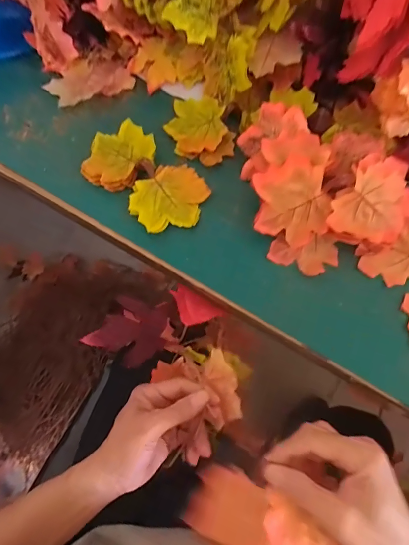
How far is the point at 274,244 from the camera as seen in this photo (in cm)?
40.2

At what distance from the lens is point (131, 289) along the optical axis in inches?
43.66

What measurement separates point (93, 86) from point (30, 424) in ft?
2.456

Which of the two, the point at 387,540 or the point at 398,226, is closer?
the point at 387,540

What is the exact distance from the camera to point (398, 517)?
9.77 inches

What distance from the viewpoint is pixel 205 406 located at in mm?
331

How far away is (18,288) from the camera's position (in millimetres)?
1063

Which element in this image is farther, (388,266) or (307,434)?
(388,266)

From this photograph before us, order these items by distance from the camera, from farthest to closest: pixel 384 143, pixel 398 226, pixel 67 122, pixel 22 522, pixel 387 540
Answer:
pixel 67 122
pixel 384 143
pixel 398 226
pixel 22 522
pixel 387 540

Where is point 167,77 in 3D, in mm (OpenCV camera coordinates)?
(-54, -285, 494)

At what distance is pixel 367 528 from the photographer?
242 mm

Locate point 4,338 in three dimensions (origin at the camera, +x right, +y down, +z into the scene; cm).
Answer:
(-59.8, 19.9, 101.0)

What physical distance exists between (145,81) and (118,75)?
42mm

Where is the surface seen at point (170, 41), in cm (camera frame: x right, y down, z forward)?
(-4.9, -33.5, 48.8)

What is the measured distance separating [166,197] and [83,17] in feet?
0.942

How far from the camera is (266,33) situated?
1.419ft

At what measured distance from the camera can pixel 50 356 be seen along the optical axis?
0.904m

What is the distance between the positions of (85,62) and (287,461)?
1.890ft

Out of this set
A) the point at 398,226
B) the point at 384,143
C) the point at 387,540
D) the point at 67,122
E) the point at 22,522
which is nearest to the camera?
the point at 387,540

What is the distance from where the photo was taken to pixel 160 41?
49.2 cm

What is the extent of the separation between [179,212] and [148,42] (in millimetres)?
282

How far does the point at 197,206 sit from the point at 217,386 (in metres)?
0.213

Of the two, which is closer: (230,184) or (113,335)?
(113,335)
